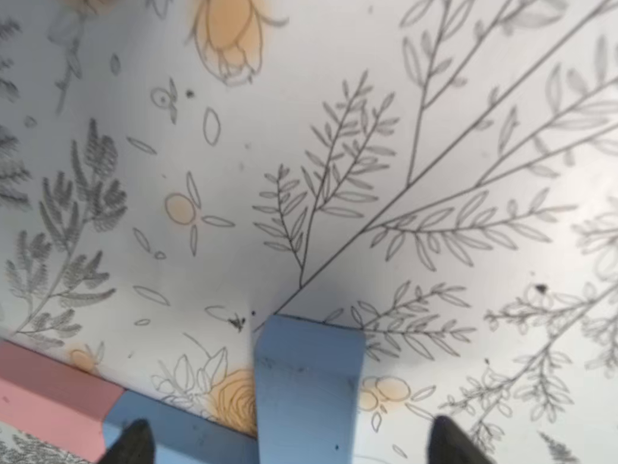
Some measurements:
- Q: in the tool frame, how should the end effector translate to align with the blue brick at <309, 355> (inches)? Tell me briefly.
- It needs 0.2 inches right and 0.4 inches up.
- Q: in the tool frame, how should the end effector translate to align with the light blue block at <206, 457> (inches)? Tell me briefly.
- It needs 1.1 inches left and 1.9 inches down.
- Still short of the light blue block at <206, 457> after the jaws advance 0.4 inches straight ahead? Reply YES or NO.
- YES.
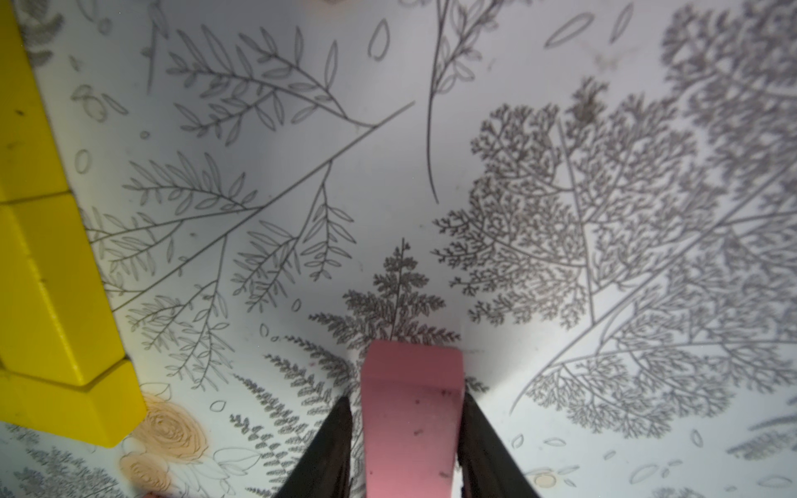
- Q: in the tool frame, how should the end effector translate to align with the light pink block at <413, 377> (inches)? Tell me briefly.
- It needs 0.1 inches right and 0.8 inches up.
